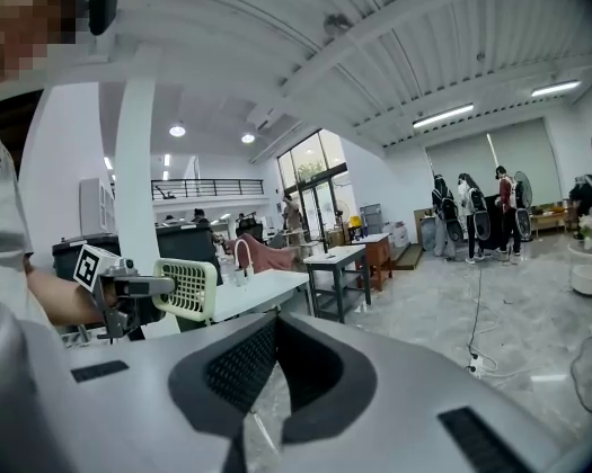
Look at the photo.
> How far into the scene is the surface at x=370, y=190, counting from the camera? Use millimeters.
That's 4989 mm.
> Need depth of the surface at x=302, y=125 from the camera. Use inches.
Maybe 226.4 in.
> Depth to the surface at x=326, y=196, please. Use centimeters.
It's 645.1 cm away.
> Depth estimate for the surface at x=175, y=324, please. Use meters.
Roughly 0.987 m.
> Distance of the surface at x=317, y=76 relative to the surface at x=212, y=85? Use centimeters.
I'd say 109.7 cm.
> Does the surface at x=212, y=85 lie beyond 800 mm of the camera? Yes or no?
yes
